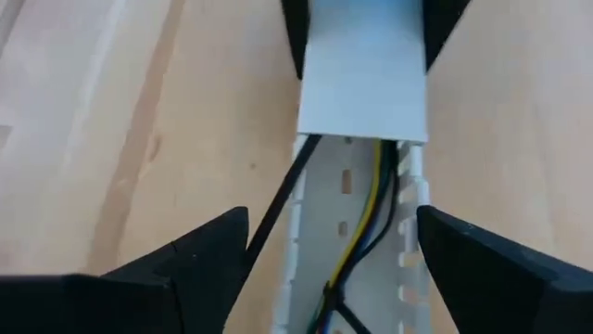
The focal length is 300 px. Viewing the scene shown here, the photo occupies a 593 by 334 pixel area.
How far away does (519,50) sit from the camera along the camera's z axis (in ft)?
0.574

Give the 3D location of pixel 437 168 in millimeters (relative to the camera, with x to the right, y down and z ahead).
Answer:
(72, -1, 155)

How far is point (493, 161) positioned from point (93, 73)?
0.237 meters

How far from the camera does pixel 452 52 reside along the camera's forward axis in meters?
0.177

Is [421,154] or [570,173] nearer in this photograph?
[421,154]

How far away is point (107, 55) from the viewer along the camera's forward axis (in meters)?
0.187

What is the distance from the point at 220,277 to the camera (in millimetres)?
77

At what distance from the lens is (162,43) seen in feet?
0.618

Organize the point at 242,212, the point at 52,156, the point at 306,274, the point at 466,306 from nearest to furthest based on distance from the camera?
the point at 466,306 < the point at 242,212 < the point at 306,274 < the point at 52,156

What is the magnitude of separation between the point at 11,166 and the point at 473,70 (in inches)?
10.53

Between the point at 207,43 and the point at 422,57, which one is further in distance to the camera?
the point at 207,43

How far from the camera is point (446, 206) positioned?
0.490ft

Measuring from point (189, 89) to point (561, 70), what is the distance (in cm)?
21.5

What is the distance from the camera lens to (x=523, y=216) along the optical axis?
5.74 inches

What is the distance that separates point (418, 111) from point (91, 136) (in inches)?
6.85

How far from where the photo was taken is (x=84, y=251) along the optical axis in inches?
5.94

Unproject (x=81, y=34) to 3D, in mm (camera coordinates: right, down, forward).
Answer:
(-142, -88, 193)
